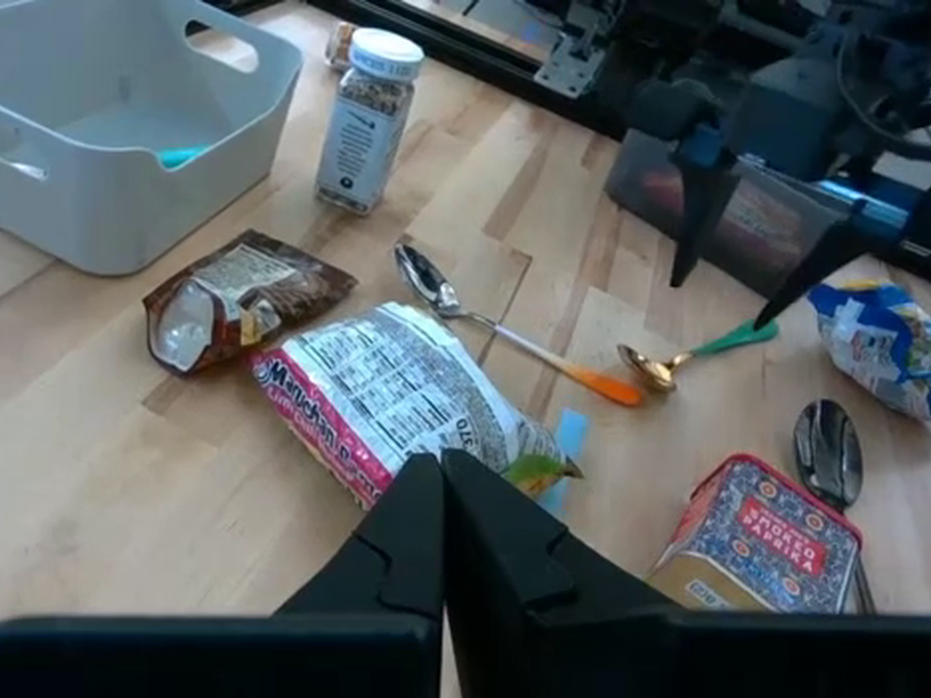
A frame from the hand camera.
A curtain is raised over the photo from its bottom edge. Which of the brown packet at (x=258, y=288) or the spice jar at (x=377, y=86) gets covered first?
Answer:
the brown packet
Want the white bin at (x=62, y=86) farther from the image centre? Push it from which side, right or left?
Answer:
right
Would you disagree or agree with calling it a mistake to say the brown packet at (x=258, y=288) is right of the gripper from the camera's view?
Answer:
agree
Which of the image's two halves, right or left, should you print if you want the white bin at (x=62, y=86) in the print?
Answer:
left
